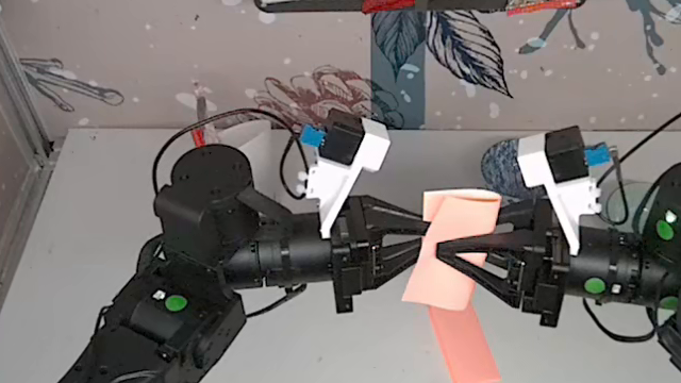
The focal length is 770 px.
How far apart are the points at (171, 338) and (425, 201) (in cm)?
22.1
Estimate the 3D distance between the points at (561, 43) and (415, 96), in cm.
23.8
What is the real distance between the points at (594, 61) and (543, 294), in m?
0.690
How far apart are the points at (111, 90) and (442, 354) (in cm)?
66.4
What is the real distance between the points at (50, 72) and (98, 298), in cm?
37.6
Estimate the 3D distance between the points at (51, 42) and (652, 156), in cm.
93.0
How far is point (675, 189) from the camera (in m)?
0.544
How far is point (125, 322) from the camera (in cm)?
54.8
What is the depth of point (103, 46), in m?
1.163
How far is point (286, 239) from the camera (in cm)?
59.9
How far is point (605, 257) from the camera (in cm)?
59.5
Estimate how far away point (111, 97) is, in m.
1.224
